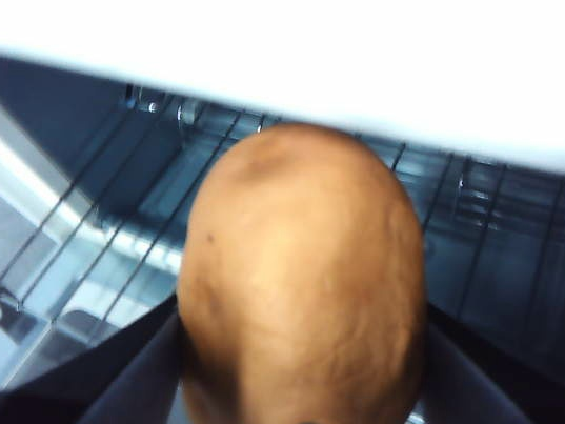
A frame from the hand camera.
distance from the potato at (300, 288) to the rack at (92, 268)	20.6 cm
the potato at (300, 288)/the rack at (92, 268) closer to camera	the potato
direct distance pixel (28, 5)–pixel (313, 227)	6.4 cm
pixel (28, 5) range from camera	8.6 cm
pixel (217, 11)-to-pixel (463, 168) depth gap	18.5 cm
